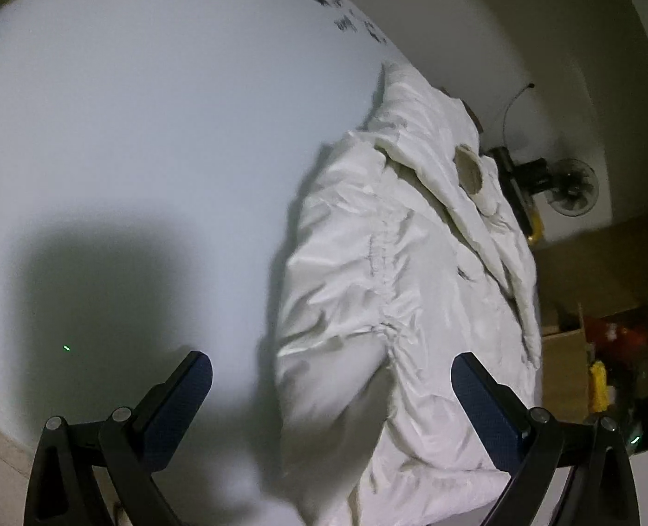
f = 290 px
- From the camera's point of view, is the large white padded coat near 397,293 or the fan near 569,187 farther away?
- The fan
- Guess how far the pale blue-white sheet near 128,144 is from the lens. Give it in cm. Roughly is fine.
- 11 cm
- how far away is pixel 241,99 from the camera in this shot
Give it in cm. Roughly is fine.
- 17 cm
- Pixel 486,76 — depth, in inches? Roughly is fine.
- 50 in
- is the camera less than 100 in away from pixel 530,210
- Yes
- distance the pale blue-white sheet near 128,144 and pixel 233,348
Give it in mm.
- 117 mm
